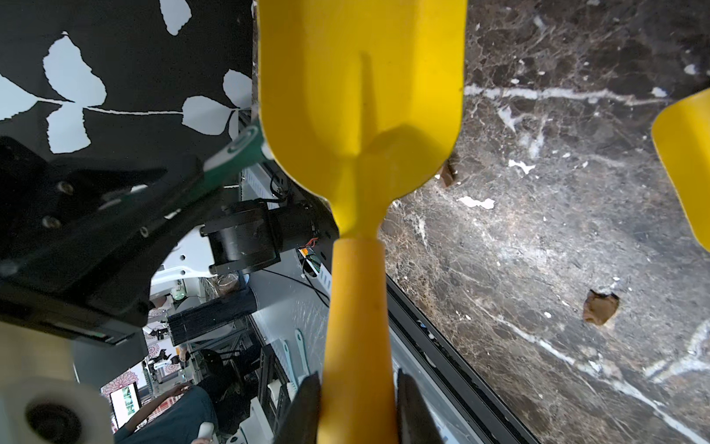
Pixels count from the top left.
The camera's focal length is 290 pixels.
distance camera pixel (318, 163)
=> 10.4 centimeters.
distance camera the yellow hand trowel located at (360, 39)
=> 10.2 centimeters.
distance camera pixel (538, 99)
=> 20.0 centimeters.
